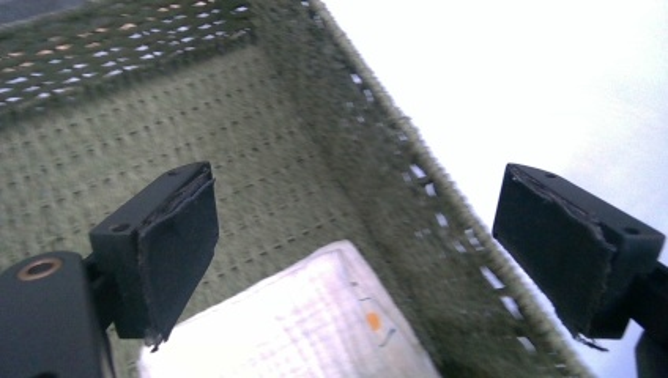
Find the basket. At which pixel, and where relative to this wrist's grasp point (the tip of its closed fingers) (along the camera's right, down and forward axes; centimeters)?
(260,134), offset (-6.7, -5.0, 15.2)

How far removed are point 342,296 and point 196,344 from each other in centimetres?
9.1

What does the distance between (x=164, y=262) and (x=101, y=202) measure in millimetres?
210

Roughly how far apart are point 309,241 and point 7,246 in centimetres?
19.9

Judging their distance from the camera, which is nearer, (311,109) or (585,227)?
(585,227)

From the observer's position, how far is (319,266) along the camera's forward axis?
21.8 centimetres

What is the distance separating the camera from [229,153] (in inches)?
10.17

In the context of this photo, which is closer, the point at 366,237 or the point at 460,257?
the point at 460,257

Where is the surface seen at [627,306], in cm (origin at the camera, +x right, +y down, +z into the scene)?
(6.0, 2.4, 6.9)

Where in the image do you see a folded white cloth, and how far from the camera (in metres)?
(315, 323), 0.203 metres

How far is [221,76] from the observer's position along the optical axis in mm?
283

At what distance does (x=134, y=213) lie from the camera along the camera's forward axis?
7.0 cm

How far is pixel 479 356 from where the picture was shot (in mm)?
168

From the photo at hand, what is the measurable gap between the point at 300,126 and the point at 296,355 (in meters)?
0.163

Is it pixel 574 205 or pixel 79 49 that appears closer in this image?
pixel 574 205

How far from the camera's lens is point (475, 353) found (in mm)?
171

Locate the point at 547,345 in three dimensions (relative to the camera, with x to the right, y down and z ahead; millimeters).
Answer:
(76, 56, 120)

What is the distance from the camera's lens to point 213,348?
0.654 ft

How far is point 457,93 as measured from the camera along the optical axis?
11.61 inches
